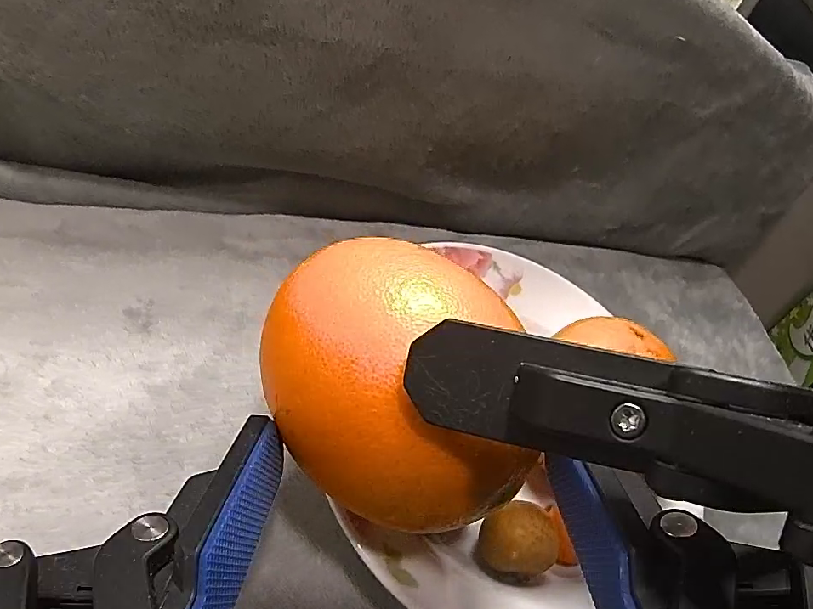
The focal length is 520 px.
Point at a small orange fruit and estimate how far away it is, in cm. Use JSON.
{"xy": [341, 323], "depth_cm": 10.3}
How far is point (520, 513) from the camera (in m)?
0.162
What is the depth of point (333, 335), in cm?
10.2
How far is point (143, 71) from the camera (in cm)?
16.7
